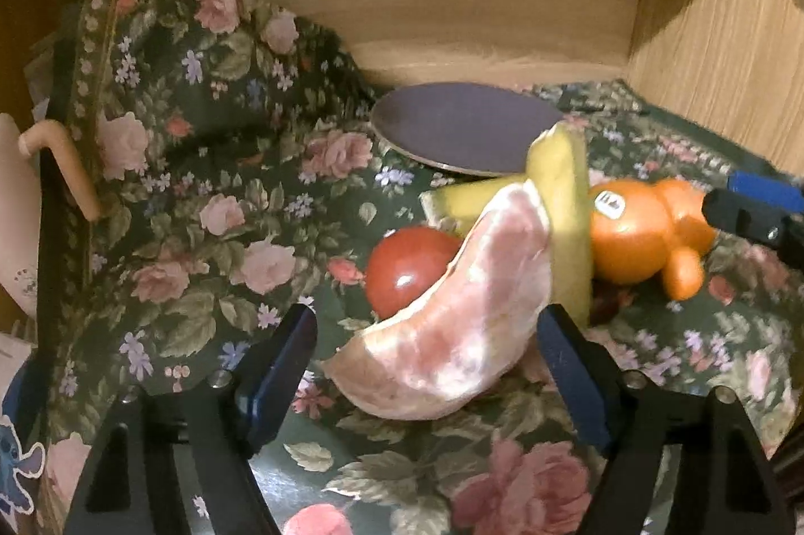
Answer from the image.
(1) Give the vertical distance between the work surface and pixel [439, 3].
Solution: 11.6 cm
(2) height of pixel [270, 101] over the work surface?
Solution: 4.6 cm
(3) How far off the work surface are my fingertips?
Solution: 3.0 cm
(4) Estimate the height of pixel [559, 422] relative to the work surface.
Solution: 0.0 cm
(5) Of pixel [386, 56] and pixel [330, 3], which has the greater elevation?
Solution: pixel [330, 3]
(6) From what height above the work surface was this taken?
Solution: 13.8 cm
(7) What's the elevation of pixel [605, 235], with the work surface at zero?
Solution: 3.6 cm
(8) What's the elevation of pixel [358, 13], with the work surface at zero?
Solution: 10.5 cm
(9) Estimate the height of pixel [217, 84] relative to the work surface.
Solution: 7.5 cm
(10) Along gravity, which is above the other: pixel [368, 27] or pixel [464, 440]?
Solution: pixel [368, 27]
